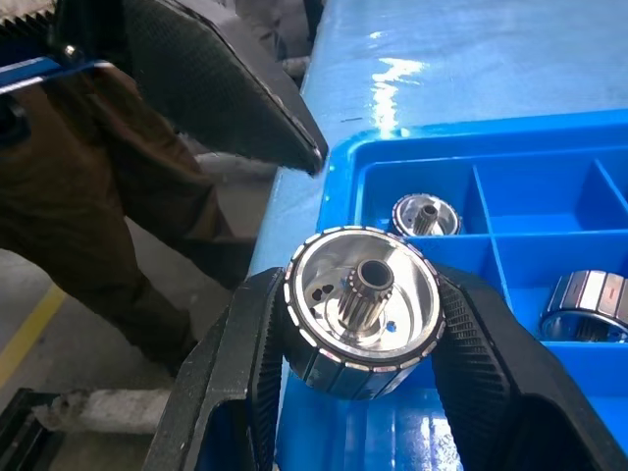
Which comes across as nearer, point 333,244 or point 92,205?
point 333,244

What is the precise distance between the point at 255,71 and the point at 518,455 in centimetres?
8.4

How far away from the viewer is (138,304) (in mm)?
768

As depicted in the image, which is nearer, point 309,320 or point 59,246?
point 309,320

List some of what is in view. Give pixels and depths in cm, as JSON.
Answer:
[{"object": "blue tray", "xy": [549, 158], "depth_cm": 17.3}, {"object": "blue table cover", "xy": [412, 74], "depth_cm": 34.9}, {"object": "gripped metal roller", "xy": [362, 312], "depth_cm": 8.0}]

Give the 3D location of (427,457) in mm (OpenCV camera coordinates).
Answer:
(39, 73, 128)

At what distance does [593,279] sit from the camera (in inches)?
5.51

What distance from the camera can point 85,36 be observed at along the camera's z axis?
0.315ft

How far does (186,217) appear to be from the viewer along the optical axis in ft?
2.574

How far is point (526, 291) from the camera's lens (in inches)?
6.51

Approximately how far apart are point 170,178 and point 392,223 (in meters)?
0.628

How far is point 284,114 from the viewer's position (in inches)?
3.12

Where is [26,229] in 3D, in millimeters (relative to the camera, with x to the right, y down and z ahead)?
(-389, -12, 524)

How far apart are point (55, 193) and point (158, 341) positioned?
17.46 inches

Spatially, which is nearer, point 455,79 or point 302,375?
point 302,375

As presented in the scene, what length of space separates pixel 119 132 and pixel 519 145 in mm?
611

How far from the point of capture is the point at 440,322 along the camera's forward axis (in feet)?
0.264

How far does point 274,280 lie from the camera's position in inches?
3.44
